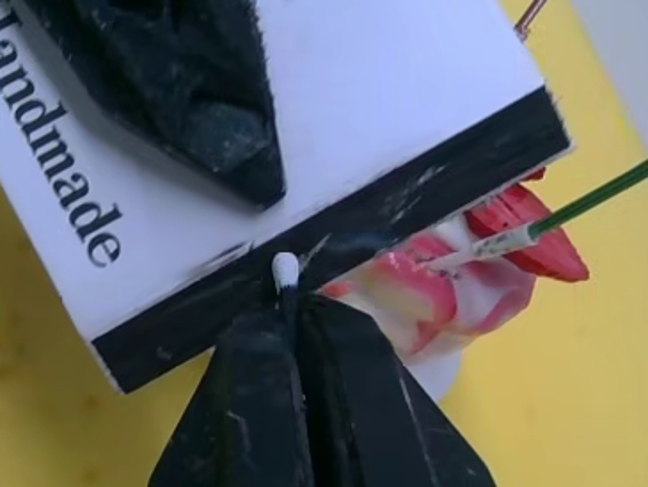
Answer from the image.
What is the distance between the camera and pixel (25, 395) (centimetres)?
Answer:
About 16.7 cm.
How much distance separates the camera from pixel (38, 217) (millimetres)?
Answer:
The camera is 104 mm from pixel (38, 217).
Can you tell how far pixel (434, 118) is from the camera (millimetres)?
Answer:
114 mm or so.
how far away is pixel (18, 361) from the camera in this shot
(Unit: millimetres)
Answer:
169 mm.
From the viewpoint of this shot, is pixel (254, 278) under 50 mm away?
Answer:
nope
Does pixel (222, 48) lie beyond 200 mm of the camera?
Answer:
nope
